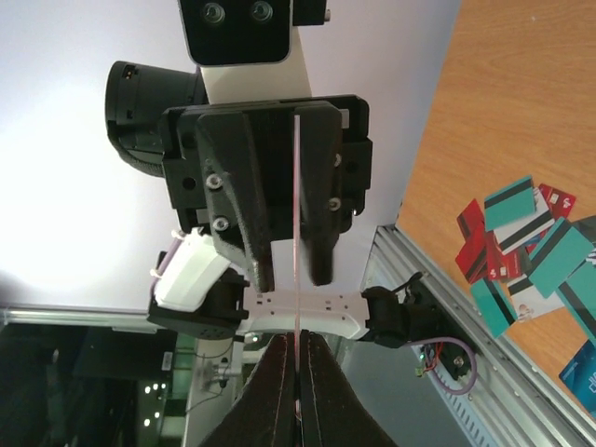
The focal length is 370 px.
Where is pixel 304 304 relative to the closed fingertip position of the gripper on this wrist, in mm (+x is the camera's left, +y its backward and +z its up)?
(-12, -450, -90)

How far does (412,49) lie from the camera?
73.8 centimetres

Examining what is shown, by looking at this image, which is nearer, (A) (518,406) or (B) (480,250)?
(A) (518,406)

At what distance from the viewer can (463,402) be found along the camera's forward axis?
53.8cm

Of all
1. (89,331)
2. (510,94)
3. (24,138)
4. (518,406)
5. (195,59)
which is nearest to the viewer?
(195,59)

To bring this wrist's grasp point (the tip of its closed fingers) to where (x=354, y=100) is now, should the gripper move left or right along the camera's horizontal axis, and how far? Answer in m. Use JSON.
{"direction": "right", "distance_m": 0.029}

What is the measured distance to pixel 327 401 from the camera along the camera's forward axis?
60 millimetres

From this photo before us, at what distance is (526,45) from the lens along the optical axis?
0.49 m

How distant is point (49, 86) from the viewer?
648 mm

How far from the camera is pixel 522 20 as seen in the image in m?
0.50

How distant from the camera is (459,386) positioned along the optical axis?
55.1 cm

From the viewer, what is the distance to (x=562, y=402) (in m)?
0.41

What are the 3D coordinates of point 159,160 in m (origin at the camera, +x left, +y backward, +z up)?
(0.096, -0.260, 0.043)

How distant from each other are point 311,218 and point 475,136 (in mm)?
552

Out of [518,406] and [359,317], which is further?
[359,317]

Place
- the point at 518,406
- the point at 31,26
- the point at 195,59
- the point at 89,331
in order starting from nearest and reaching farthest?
the point at 195,59 < the point at 518,406 < the point at 31,26 < the point at 89,331

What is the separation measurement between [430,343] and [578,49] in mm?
450

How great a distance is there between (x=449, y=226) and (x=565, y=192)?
21.6 cm

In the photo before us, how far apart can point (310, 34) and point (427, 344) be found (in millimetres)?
600

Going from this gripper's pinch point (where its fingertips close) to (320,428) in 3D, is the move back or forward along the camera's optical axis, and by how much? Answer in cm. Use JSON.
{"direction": "back", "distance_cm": 4.1}

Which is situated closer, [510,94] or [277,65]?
[277,65]

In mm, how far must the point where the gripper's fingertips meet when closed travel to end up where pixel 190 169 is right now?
111

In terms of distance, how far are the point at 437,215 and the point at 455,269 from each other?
0.11 meters

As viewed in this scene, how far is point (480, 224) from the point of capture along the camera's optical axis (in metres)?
0.55

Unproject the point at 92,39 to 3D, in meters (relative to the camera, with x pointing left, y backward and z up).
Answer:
(0.352, -0.628, 0.315)

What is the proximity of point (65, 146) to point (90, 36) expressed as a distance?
0.21 meters

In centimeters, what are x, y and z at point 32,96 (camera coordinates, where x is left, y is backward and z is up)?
(47.2, -65.0, 22.3)
